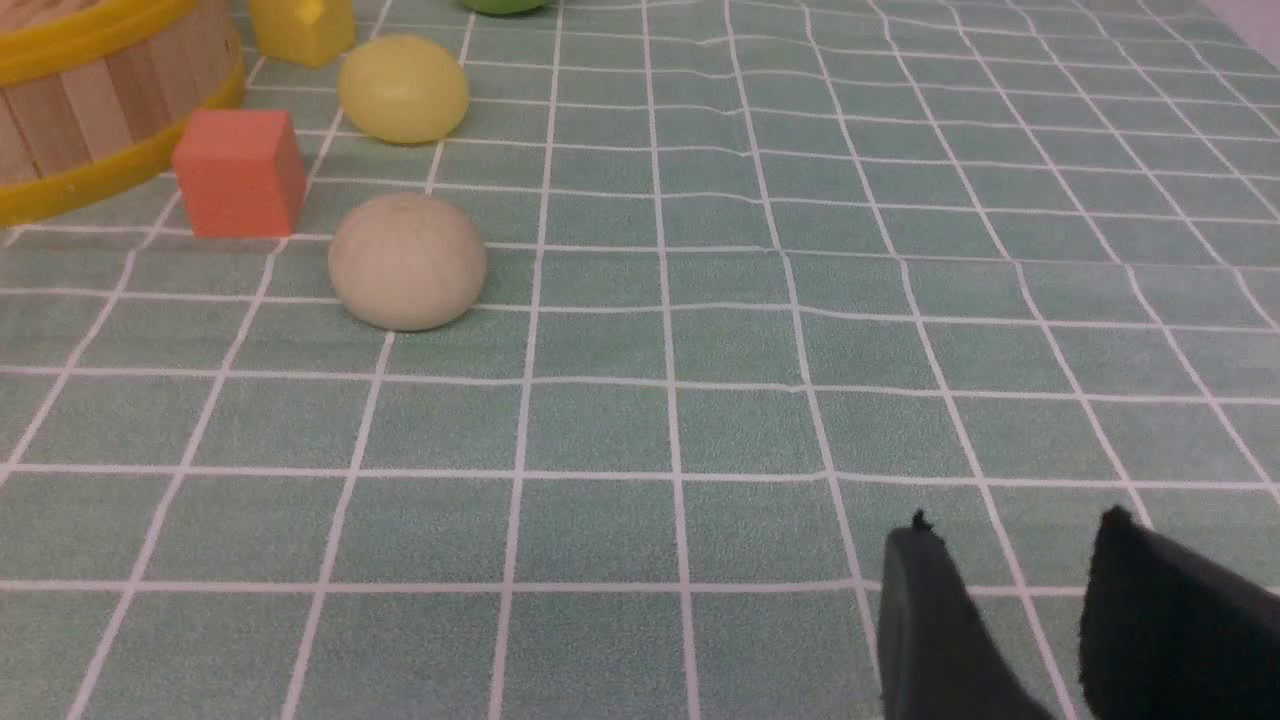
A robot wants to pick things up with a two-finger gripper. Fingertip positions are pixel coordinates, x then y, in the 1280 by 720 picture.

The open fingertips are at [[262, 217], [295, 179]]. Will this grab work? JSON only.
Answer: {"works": false, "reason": "too_narrow"}

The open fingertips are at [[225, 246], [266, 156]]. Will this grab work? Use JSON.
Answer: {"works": true}

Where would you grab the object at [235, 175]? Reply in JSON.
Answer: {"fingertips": [[175, 196], [326, 197]]}

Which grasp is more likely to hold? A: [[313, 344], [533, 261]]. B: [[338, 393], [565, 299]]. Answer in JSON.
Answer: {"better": "A", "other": "misses"}

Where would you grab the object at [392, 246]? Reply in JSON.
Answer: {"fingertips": [[300, 332], [526, 258]]}

